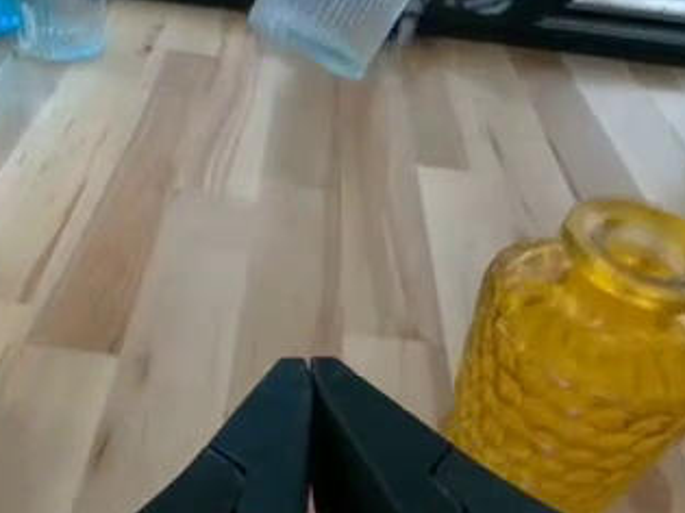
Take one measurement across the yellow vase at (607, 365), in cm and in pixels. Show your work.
Actual span ≈ 7.2 cm
Opposite edges: (499, 253), (680, 440)
Span in the image = sqrt((680 - 499)^2 + (440 - 253)^2) = 260 px
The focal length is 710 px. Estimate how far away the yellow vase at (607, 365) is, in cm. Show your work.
Depth = focal length * actual span / span in the image = 710 * 7.2 / 260 = 19.7 cm
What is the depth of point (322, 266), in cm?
33.1
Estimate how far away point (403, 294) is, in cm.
32.1
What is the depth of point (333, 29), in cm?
28.5
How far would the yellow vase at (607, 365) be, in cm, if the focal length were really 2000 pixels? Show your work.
Depth = focal length * actual span / span in the image = 2000 * 7.2 / 260 = 55.4 cm
